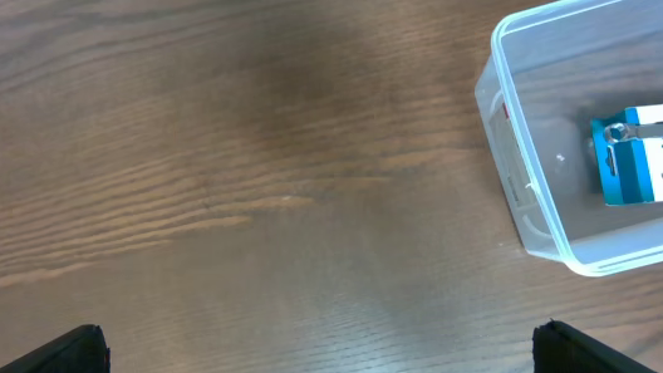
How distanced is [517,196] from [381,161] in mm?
121

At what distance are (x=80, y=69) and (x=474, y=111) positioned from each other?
1.282 ft

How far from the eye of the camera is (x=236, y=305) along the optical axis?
0.367 meters

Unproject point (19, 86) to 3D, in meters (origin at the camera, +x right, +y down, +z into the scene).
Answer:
(-0.319, -0.103, 0.420)

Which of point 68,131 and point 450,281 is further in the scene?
point 68,131

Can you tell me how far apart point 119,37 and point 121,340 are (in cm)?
29.9

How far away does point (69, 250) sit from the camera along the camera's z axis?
0.388 metres

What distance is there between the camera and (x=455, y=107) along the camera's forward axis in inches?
14.91

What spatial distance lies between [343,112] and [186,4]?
0.198 metres

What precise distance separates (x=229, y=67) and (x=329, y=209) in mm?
172

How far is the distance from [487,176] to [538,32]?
0.409 feet

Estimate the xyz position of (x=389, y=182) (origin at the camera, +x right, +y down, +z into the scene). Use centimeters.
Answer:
(5.4, -0.3, 37.3)

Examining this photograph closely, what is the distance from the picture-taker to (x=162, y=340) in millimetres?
368

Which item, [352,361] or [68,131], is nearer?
[352,361]

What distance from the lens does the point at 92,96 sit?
16.19 inches

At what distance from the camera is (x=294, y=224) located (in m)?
0.374

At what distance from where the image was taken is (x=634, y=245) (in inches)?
13.24

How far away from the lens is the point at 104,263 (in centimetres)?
38.4

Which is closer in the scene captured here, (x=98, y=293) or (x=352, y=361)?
(x=352, y=361)

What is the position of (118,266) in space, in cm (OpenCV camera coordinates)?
(-20.0, 7.6, 38.2)

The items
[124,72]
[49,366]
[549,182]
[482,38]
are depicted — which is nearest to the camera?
[49,366]

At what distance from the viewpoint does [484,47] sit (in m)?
0.386

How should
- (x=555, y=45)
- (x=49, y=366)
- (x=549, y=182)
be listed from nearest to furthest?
(x=49, y=366) < (x=555, y=45) < (x=549, y=182)
